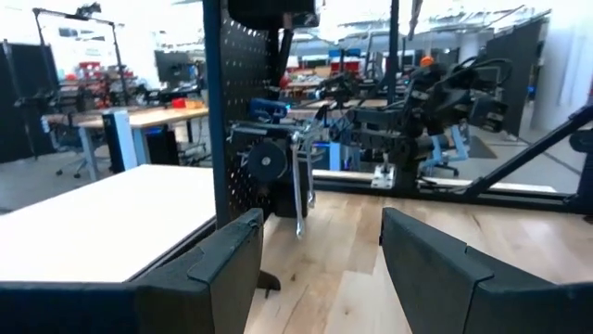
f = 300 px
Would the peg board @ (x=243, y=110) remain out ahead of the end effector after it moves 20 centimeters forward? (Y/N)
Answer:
Y
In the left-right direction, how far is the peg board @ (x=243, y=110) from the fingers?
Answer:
Left 8.8 centimeters
